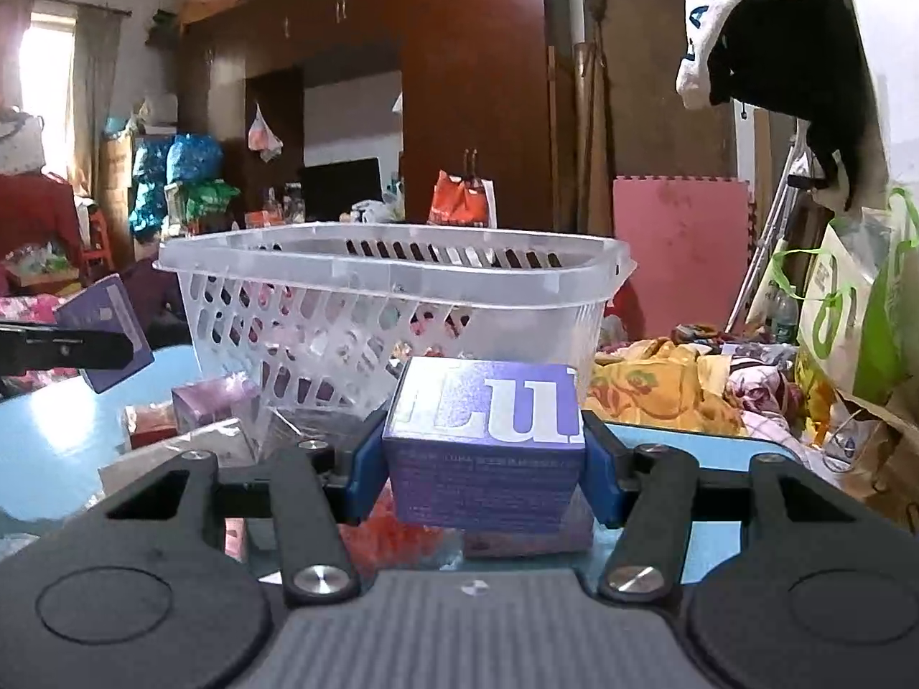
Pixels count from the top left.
The purple box located at (482, 443) has a width of 4.5 cm.
The camera is separated from the purple box located at (482, 443) by 11.5 cm.
